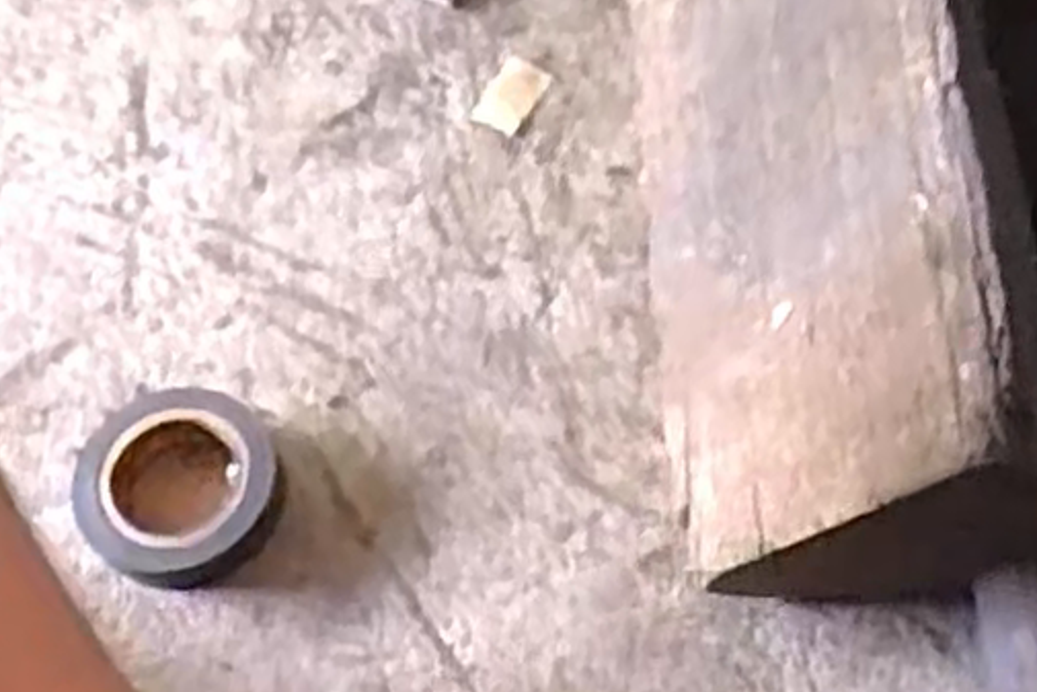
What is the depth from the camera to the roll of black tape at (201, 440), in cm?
45.1
